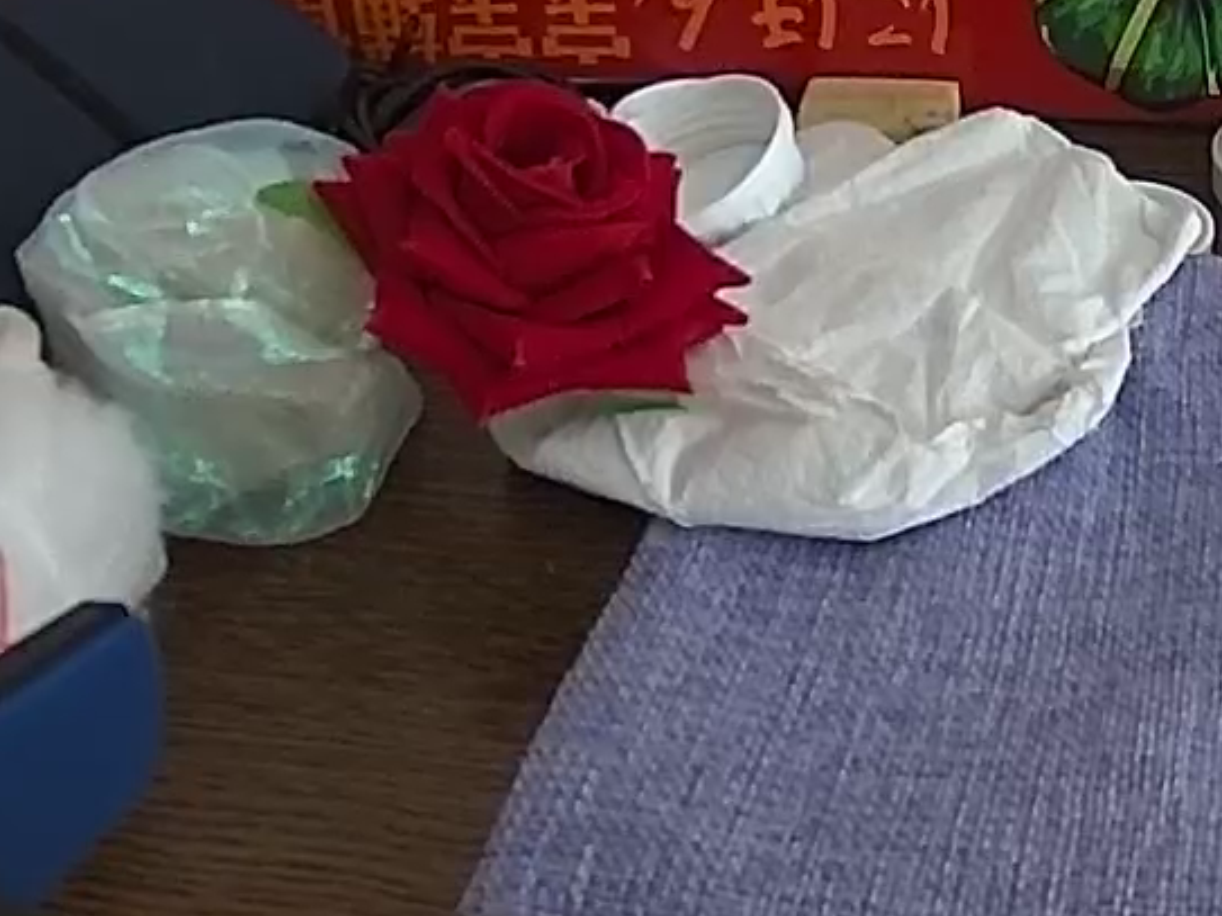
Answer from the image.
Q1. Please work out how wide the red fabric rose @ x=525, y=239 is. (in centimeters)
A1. 4.9 centimeters

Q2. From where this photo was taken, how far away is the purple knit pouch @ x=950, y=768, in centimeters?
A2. 20.4 centimeters

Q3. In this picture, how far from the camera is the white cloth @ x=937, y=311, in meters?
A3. 0.264 meters

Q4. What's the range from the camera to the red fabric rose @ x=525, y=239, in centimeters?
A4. 23.5 centimeters

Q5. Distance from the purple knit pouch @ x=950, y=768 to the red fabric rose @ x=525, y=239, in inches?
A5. 3.7 inches

